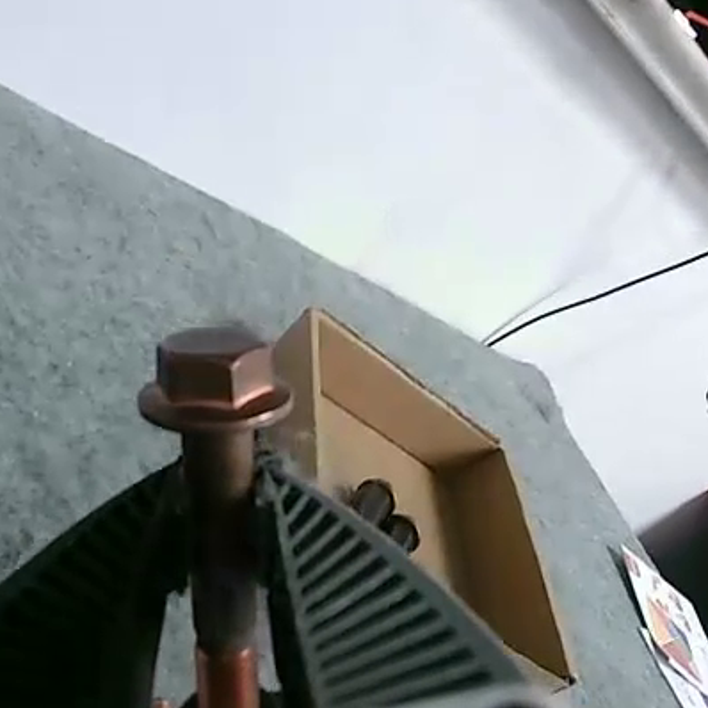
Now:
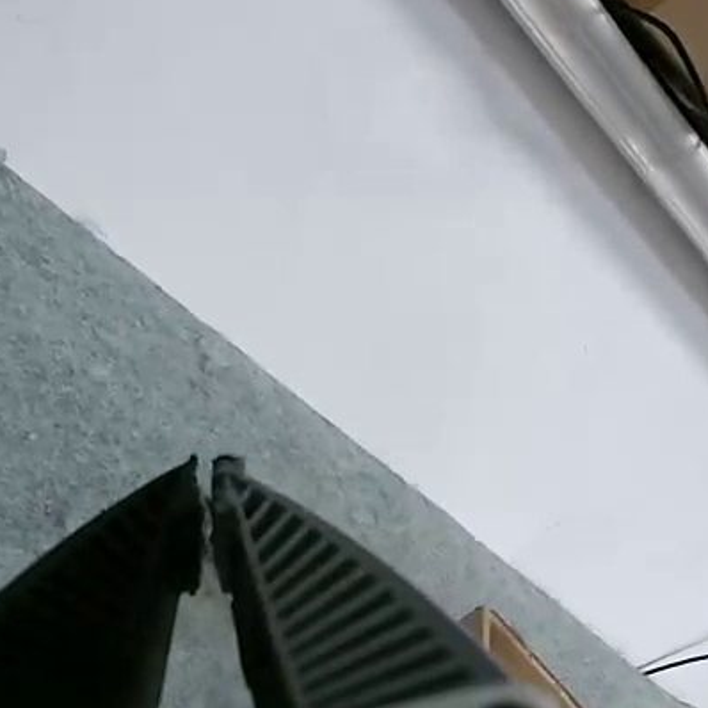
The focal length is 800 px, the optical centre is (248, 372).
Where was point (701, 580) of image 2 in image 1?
[527, 247]
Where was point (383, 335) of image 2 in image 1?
[167, 42]
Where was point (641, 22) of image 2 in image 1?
out of view
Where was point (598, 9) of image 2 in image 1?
out of view
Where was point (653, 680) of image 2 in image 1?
[496, 349]
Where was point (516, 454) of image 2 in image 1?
[335, 154]
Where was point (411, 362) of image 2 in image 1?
[205, 69]
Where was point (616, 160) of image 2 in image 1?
out of view
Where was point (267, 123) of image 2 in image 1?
out of view
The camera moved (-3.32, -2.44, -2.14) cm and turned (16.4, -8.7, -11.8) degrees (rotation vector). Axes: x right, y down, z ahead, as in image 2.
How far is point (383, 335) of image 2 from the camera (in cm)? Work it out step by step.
Same point in image 1: (167, 42)
Lens distortion: small
Corrected for the turn = (167, 42) rotated by (-16.4, 8.7, 11.8) degrees = (332, 290)
Shift in x = 332 − 383 = -51 px
Pixels from centre = 332 − 248 = 84 px
Depth = (focal length × move right − pixels from centre × move ahead) / shift = (800 × (-3.32) − 84 × (-2.14)) / (-51) = (-2656 − (-179.76)) / (-51) = -2476.24 / (-51) = 48.6 cm
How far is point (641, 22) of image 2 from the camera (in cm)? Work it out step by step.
Same point in image 1: out of view, so can't triangulate
Depth ≈ 35.6 cm
